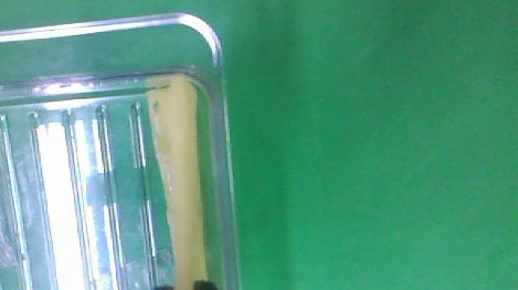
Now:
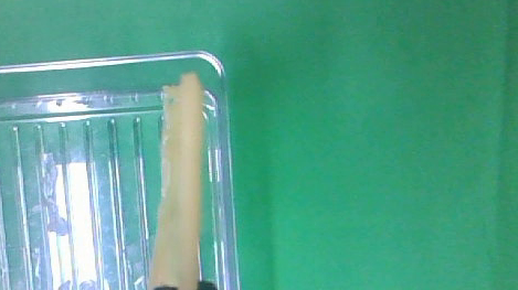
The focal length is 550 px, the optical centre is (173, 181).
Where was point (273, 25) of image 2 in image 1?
out of view
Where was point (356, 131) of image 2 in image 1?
[403, 119]
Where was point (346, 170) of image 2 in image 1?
[389, 172]
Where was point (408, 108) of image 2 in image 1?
[477, 86]
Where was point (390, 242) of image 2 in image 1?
[447, 267]
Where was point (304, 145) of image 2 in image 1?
[331, 139]
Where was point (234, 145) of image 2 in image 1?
[235, 141]
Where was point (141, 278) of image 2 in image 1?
out of view
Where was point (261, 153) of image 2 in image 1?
[272, 152]
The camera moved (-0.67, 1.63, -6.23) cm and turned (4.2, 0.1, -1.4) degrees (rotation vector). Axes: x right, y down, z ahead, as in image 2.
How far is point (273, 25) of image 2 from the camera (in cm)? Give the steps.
Match in image 1: out of view, so can't triangulate
Depth: about 22.9 cm
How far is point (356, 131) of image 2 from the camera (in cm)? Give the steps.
Match in image 1: (403, 119)
Lens distortion: small
Corrected for the turn = (403, 119) rotated by (-4.2, -0.1, 1.4) degrees = (402, 165)
Shift in x = 402 - 356 = 46 px
Pixels from centre = 402 - 173 = 229 px
Depth = (focal length * move right - pixels from centre * move ahead) / shift = (550 * (-0.67) - 229 * (-6.23)) / 46 = (-368.5 - (-1426.67)) / 46 = 1058.17 / 46 = 23.0 cm
